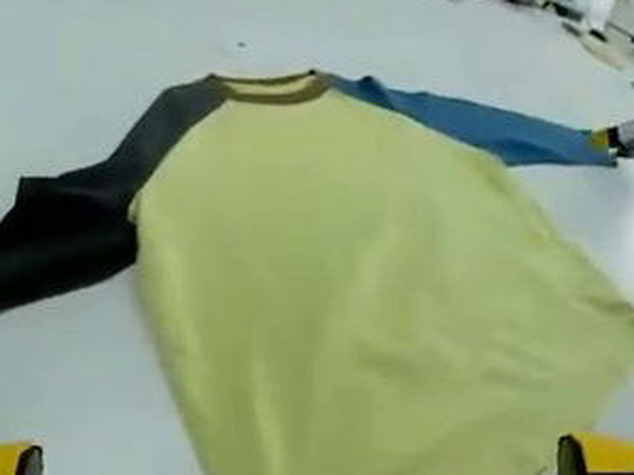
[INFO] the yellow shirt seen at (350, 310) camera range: 269mm
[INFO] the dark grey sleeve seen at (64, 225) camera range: 243mm
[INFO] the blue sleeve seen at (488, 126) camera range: 491mm
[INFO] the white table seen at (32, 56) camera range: 431mm
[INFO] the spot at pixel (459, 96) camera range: 557mm
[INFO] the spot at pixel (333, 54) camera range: 563mm
